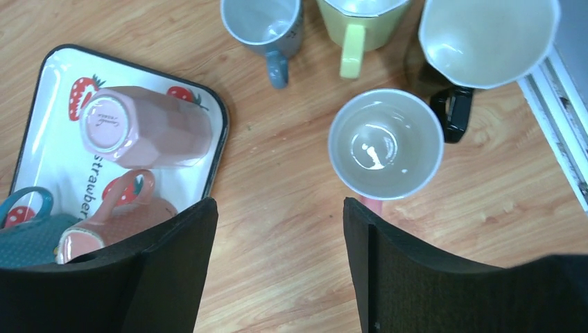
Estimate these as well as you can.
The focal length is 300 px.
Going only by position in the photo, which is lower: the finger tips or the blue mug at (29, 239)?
The blue mug at (29, 239)
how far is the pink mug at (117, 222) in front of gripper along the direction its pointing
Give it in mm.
60mm
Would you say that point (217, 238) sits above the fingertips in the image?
No
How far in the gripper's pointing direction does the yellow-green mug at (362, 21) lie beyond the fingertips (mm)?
136mm
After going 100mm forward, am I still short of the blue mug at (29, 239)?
No
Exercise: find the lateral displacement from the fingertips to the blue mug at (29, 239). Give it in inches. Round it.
Left 11in
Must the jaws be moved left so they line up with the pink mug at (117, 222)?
Yes
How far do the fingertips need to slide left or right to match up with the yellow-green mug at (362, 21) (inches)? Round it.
Right 2in
